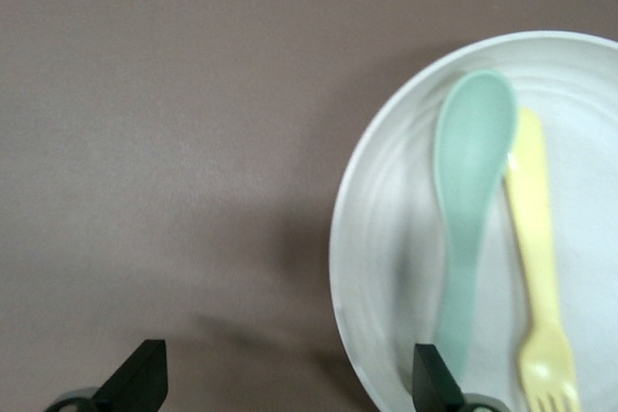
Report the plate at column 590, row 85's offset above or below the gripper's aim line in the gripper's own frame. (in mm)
118 up
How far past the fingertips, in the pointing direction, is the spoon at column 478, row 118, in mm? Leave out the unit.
38
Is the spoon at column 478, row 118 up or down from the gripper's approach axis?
up
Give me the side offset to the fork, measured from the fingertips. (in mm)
119 to the right
